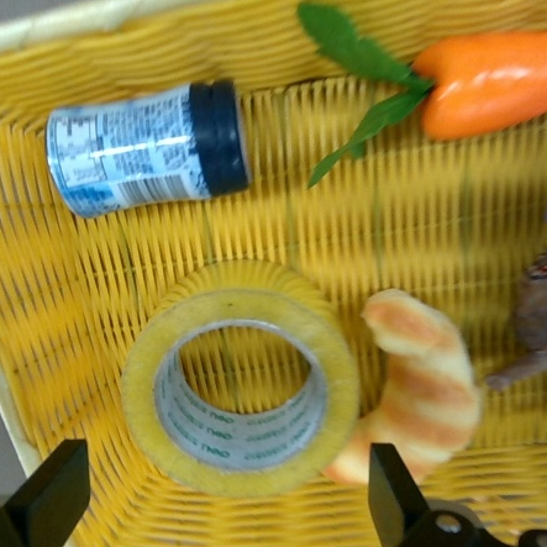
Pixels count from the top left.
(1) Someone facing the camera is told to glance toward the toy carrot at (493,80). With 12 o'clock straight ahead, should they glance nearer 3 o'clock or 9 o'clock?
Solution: 9 o'clock
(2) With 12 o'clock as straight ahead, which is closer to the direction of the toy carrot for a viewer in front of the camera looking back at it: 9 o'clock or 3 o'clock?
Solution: 9 o'clock
